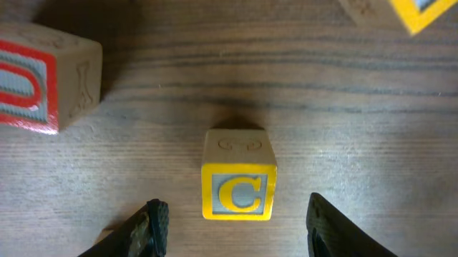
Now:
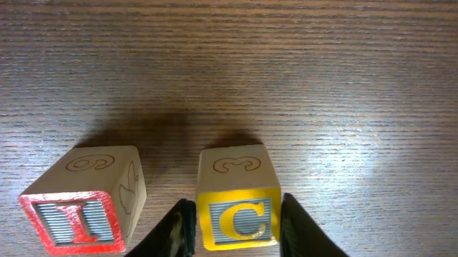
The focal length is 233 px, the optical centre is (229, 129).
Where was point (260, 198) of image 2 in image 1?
moved
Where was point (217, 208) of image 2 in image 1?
moved
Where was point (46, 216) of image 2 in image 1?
out of view
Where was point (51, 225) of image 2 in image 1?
out of view
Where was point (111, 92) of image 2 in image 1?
[128, 199]
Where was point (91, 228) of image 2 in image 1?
out of view
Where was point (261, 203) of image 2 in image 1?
moved
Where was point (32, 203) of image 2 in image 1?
out of view
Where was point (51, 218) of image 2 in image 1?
out of view
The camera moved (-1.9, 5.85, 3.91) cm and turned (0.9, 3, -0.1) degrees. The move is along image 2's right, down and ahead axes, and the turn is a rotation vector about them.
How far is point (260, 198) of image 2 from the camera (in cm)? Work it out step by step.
Same point in image 1: it moved, so can't triangulate
Depth ≈ 8.1 cm
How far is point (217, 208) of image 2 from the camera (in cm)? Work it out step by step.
Same point in image 1: it moved, so can't triangulate
Depth ≈ 8.2 cm
